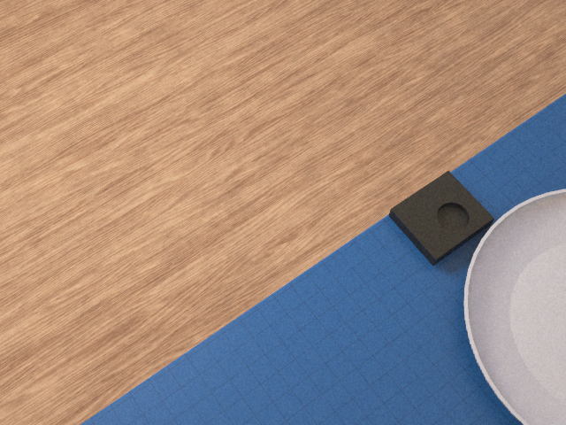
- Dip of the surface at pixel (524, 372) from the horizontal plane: 13 degrees
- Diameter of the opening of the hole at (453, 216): 1.2 in
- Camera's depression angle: 62 degrees
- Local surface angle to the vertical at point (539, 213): 63 degrees
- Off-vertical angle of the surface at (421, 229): 90 degrees
